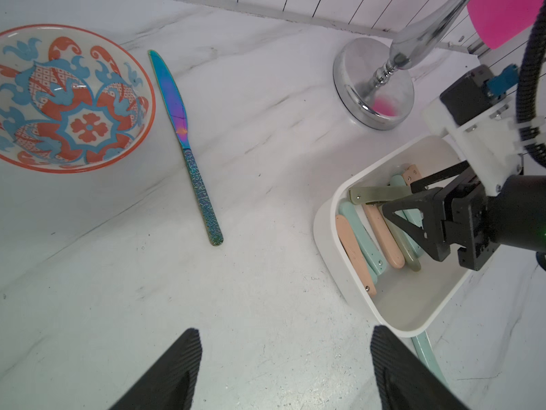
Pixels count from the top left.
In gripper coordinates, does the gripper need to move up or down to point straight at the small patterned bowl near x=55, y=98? up
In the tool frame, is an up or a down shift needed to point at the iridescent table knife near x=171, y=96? up
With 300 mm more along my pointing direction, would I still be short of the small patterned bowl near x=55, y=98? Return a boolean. false
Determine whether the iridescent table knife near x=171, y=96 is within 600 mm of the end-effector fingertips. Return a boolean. true
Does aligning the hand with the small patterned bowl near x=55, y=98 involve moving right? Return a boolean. false
